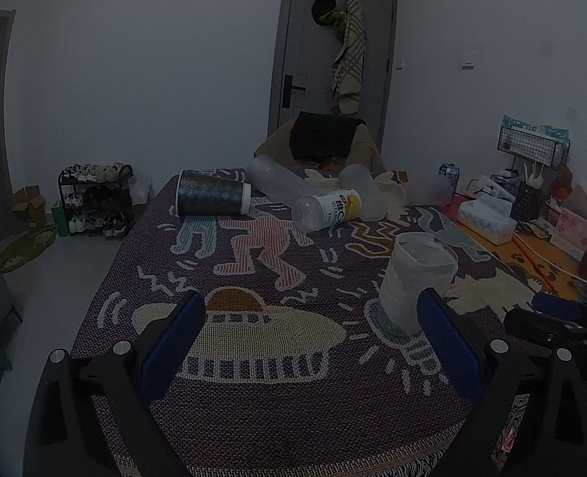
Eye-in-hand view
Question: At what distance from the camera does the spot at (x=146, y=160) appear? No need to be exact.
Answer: 167 centimeters

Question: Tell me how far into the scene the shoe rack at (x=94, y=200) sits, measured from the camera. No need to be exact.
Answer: 157 centimeters

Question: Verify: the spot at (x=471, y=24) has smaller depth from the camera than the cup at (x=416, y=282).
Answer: No

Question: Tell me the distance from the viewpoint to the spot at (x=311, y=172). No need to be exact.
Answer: 70 centimeters

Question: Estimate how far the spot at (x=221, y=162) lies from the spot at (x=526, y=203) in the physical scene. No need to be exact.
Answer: 180 centimeters

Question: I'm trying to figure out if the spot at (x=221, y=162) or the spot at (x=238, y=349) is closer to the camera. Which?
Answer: The spot at (x=238, y=349)

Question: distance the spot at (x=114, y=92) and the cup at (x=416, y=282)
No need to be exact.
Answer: 208 centimeters

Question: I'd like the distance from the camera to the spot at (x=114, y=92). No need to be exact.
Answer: 136 centimeters

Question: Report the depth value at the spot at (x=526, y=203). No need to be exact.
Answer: 59 centimeters

